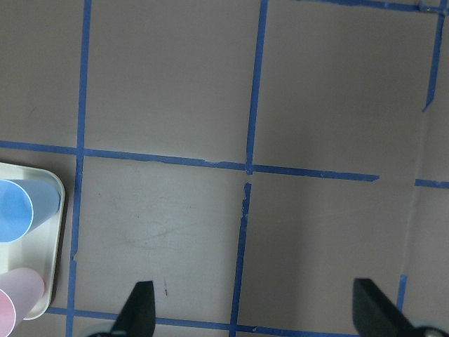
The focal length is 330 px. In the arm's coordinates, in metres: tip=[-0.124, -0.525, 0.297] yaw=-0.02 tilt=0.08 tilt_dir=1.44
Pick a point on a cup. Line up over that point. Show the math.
Cup: pixel (41, 205)
Going straight down, the gripper lands at: (235, 203)
Gap right in the picture ~ -0.242 m
Gap up in the picture ~ 0.010 m
Picture right, in the arm's axes = (cos(yaw), sin(yaw)) = (cos(-0.02), sin(-0.02)) = (1.000, -0.020)
Picture up, in the arm's axes = (-sin(yaw), cos(yaw)) = (0.020, 1.000)
Move = gap right * picture right + gap up * picture up = -0.242 * (1.000, -0.020) + 0.010 * (0.020, 1.000) = (-0.242, 0.015) m
Goal = tip + move = (-0.124, -0.525) + (-0.242, 0.015) = (-0.366, -0.510) m
Length of the move = sqrt((-0.242)**2 + 0.015**2) = 0.242 m
Lined up already (within 0.02 m)? 0.242 >= 0.02, so no
